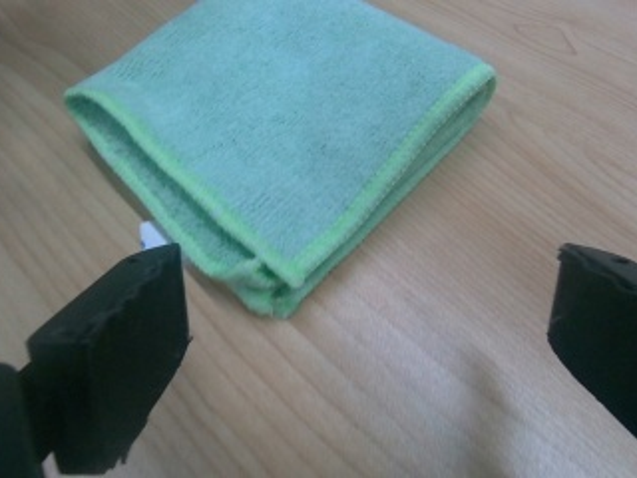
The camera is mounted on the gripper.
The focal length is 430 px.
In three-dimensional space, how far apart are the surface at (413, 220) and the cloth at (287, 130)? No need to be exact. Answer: Roughly 2 inches
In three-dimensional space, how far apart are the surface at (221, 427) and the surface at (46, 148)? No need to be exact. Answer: Roughly 6 inches
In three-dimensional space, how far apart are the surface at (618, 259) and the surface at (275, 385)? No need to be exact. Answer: Roughly 4 inches
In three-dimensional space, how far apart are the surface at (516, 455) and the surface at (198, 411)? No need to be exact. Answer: Roughly 4 inches
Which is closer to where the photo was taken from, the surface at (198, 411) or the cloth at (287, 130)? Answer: The surface at (198, 411)
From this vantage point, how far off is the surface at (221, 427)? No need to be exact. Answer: Roughly 5 inches
